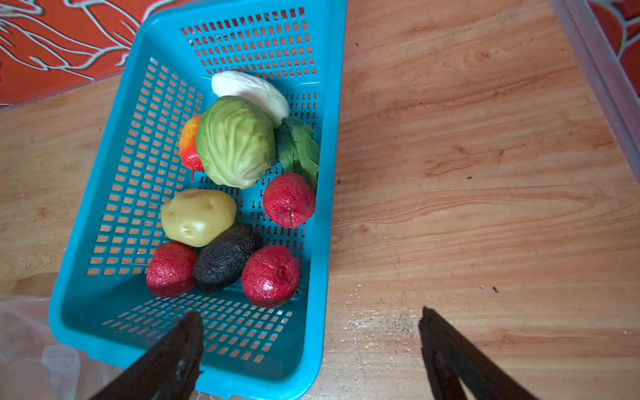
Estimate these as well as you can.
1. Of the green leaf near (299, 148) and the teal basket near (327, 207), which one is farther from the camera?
It's the green leaf.
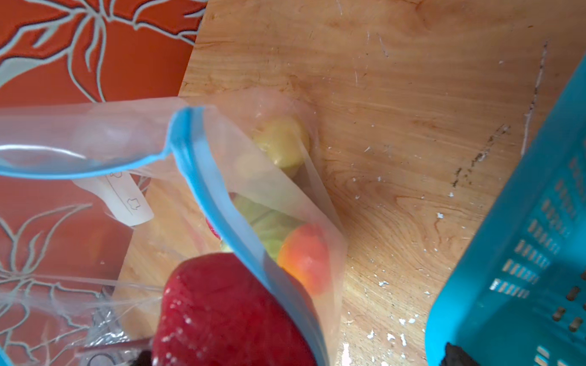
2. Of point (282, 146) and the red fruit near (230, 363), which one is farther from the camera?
It's point (282, 146).
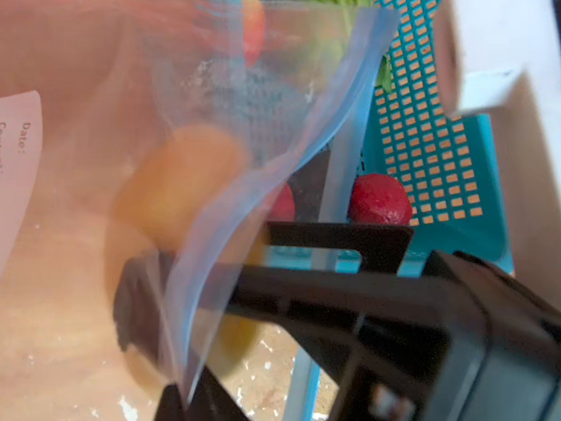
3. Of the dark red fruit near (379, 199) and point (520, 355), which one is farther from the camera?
It's the dark red fruit near (379, 199).
